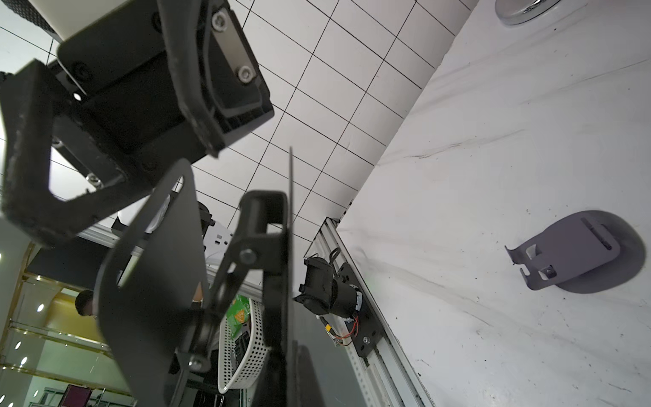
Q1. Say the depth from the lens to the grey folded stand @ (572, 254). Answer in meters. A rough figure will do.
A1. Looks like 0.34 m.

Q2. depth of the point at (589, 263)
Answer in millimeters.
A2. Roughly 322 mm from the viewpoint.

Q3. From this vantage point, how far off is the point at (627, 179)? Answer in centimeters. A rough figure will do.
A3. 34 cm or so.

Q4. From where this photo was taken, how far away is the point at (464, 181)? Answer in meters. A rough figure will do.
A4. 0.51 m.

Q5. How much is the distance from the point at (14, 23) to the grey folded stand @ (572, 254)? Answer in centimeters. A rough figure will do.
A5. 99 cm

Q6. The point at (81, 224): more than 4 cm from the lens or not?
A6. Yes

